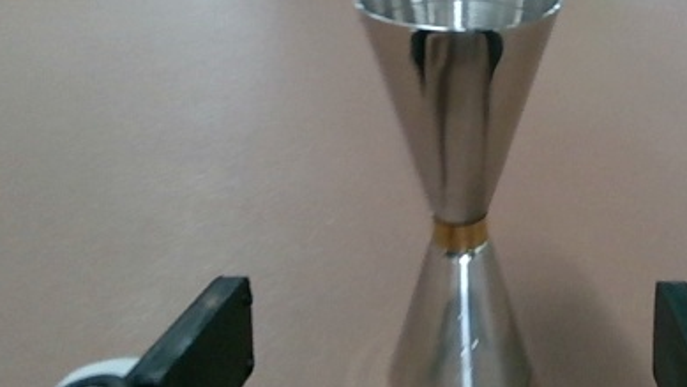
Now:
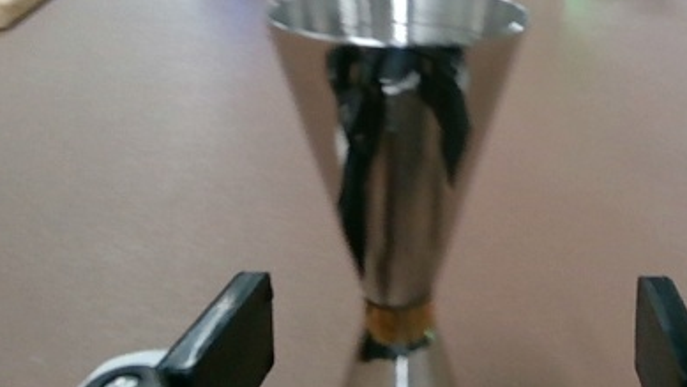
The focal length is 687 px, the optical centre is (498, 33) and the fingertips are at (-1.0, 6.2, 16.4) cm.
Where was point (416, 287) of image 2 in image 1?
[472, 206]
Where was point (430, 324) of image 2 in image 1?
[484, 237]
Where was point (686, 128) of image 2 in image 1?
out of view
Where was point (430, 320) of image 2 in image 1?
[484, 234]
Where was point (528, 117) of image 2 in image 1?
[555, 57]
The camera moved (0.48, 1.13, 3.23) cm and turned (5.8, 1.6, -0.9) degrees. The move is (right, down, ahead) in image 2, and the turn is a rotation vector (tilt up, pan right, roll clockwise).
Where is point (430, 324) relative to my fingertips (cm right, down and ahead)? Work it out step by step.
In image 1: (484, 237)
Lens distortion: small
With the camera's turn undone = (484, 237) rotated by (-5.8, -1.6, 0.9) degrees = (460, 315)
Parallax in x = 460 − 430 = 30 px
Pixels from centre = 460 − 498 = -38 px
Depth = (focal length × move right − pixels from centre × move ahead) ÷ parallax = (687 × 0.48 − (-38) × 3.23) ÷ 30 = (329.76 − (-122.74)) ÷ 30 = 452.5 ÷ 30 = 15.1 cm
Right of the camera = (x − centre x) × depth ÷ focal length = (430 − 498) × 15.1 ÷ 687 = -1.5 cm
Down from the camera = (y − centre y) × depth ÷ focal length = (324 − 33) × 15.1 ÷ 687 = 6.4 cm
Offset = (right, down, depth) − fingertips = (-1.5, 6.4, 15.1) − (-1.0, 6.2, 16.4) = (-0.5, 0.2, -1.3) cm
If I closed now, would that point be between the fingertips? yes
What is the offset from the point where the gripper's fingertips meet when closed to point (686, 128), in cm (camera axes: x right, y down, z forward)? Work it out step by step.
In image 1: out of view, so can't triangulate
Depth by eye ≈ 38.0 cm
Right of the camera = (x − centre x) × depth ÷ focal length = (686 − 498) × 38.0 ÷ 687 = 10.4 cm
Down from the camera = (y − centre y) × depth ÷ focal length = (128 − 33) × 38.0 ÷ 687 = 5.3 cm
Offset = (right, down, depth) − fingertips = (10.4, 5.3, 38.0) − (-1.0, 6.2, 16.4) = (11.4, -0.9, 21.6) cm
If I closed now, would that point be between the fingertips? no
